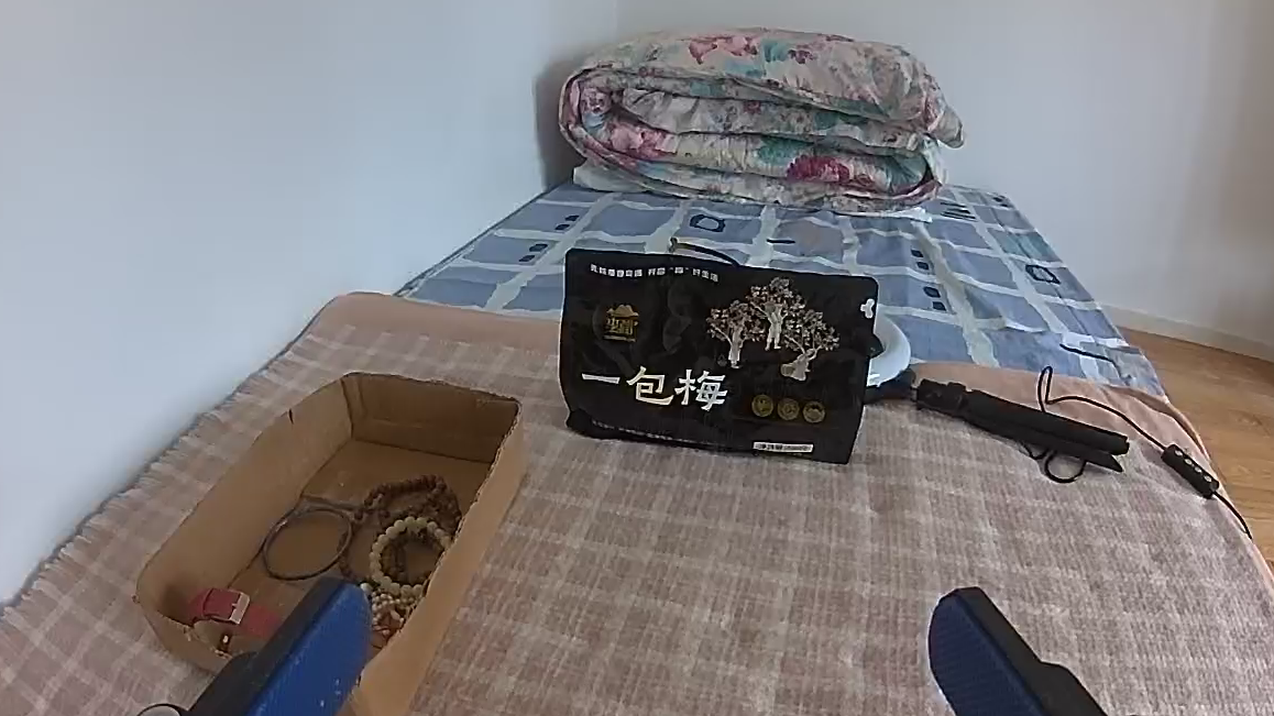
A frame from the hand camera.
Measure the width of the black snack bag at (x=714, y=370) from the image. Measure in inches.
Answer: 5.9 inches.
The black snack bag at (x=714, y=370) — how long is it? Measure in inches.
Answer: 9.3 inches.
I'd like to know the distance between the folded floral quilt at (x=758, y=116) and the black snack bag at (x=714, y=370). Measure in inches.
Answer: 32.0 inches.
